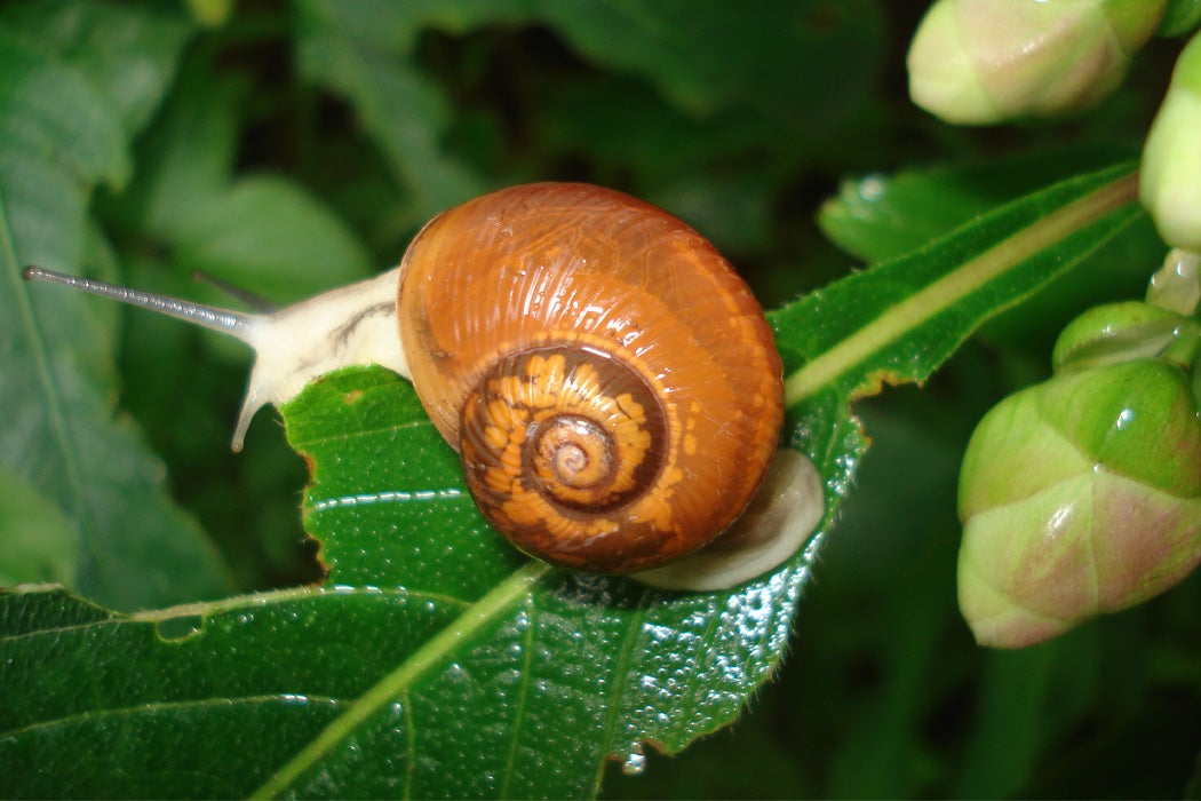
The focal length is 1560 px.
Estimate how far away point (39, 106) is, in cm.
12.8
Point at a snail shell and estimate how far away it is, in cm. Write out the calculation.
Pixel: (593, 371)
Endpoints: (452, 209), (725, 526)
Size in pixels = √((725 - 452)² + (526 - 209)²) = 418 px
True size ≈ 2.6 cm
Distance = focal length × true size / size in pixels = 1560 × 2.6 / 418 = 9.7 cm
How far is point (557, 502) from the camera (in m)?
0.097
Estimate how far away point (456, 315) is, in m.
0.100
